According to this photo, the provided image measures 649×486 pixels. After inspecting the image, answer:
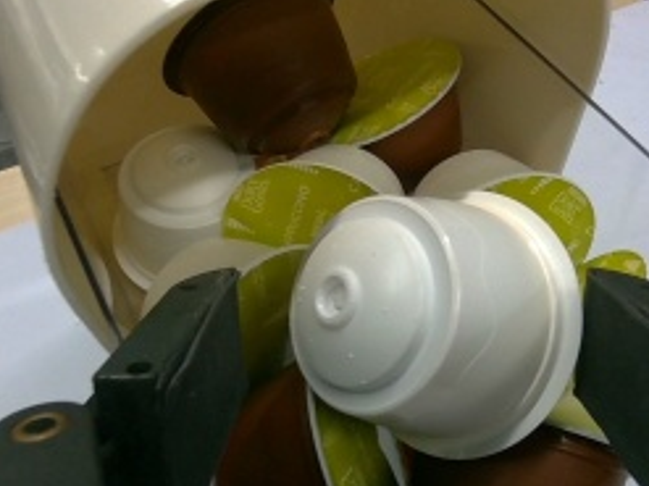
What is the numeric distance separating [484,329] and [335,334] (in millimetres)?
21

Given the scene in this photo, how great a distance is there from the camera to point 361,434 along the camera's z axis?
0.10m

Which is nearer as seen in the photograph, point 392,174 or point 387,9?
point 392,174

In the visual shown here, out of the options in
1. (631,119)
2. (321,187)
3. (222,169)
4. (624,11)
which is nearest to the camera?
(321,187)

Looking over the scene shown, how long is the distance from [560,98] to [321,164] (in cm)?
6.6

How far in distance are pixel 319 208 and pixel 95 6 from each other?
0.07 meters

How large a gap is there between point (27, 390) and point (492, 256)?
27.1 centimetres

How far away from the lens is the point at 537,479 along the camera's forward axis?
0.10 metres

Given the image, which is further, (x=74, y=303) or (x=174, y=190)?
(x=174, y=190)

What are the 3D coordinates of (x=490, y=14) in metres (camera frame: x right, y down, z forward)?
(0.045, -0.062, 0.154)

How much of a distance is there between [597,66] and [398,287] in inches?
3.79

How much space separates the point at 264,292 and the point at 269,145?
6.0 cm

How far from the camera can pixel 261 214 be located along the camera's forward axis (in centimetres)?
14.7

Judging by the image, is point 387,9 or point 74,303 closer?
point 74,303

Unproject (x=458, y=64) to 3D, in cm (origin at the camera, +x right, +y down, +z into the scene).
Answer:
(3.9, -5.1, 16.3)

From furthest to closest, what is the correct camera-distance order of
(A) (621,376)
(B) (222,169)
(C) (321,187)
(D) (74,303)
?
(B) (222,169) → (C) (321,187) → (D) (74,303) → (A) (621,376)

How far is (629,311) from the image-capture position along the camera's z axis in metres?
0.08

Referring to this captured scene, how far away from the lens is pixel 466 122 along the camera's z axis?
0.588 ft

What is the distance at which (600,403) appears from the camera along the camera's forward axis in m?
0.09

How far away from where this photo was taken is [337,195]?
5.46 inches

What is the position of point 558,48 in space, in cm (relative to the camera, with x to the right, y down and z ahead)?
(5.9, -4.9, 14.2)

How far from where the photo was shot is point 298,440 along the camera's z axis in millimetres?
91

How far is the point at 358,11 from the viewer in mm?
183
